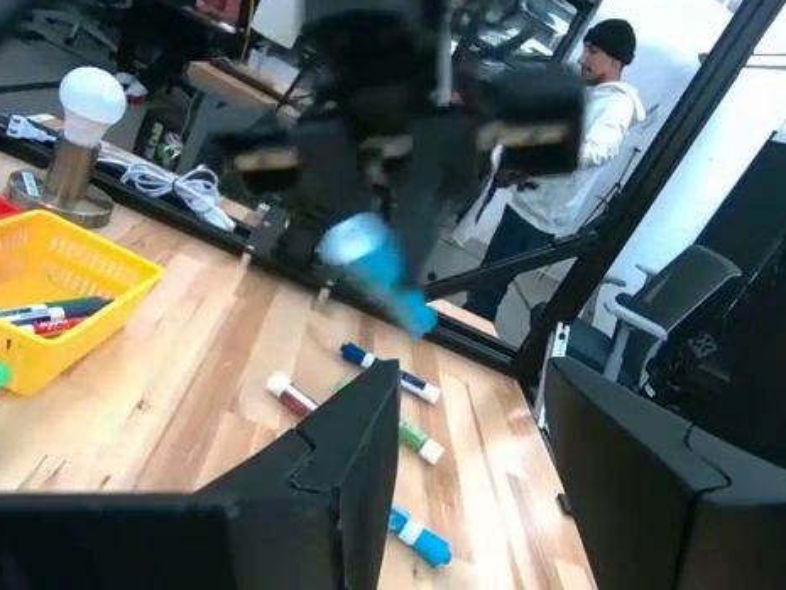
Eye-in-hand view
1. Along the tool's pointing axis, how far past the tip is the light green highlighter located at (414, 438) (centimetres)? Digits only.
34.2
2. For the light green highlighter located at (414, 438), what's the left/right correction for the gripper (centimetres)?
left by 2.4
